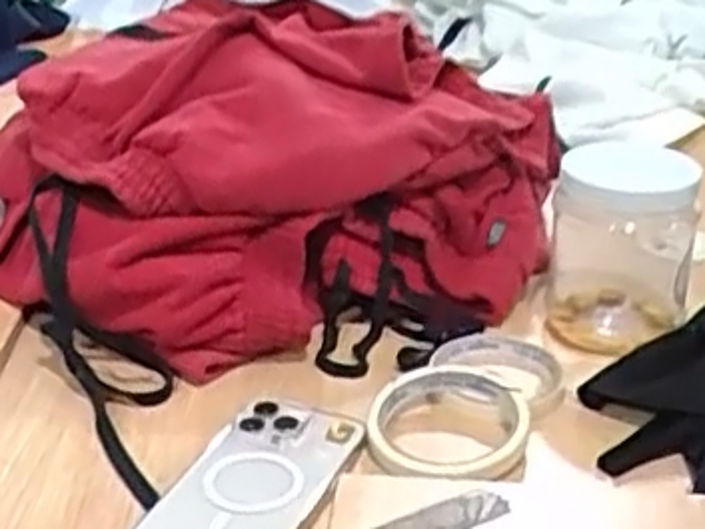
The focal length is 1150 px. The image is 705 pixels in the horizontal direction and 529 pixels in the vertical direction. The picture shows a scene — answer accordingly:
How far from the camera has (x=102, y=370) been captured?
29.48 inches

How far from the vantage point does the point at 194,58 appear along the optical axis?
0.846m

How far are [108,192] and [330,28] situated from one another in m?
0.214

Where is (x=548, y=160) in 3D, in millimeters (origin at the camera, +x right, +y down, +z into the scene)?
(148, -79, 871)

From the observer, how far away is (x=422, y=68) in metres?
0.854

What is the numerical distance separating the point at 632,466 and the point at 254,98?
34.7 cm

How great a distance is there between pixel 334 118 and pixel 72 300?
215mm

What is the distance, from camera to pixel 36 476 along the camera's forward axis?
65.7 cm

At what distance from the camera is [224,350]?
747mm

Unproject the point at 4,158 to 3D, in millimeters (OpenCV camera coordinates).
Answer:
(-269, -82, 896)

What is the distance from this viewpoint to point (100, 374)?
749mm

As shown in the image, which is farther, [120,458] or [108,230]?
[108,230]

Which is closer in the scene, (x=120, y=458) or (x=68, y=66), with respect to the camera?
(x=120, y=458)

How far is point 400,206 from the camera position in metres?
0.808

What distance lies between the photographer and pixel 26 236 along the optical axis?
80.2 centimetres

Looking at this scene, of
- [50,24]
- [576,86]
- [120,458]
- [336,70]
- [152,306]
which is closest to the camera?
[120,458]

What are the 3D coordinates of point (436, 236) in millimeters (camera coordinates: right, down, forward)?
(60, -20, 821)

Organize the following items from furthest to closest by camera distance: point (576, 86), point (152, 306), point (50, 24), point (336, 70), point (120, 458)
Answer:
point (50, 24) → point (576, 86) → point (336, 70) → point (152, 306) → point (120, 458)

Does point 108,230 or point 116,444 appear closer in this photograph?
point 116,444

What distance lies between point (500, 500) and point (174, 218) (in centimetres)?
30.6

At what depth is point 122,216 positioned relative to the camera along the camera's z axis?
30.28 inches

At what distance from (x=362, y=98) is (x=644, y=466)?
0.324 metres

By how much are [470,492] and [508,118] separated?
35.2cm
